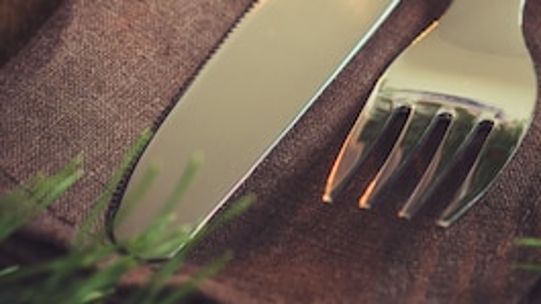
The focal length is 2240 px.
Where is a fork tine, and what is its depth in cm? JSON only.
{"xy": [484, 168], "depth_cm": 39.0}
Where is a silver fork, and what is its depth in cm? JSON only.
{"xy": [484, 17], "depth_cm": 41.9}
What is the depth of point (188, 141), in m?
0.391
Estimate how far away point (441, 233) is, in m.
0.383
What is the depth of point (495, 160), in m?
0.392
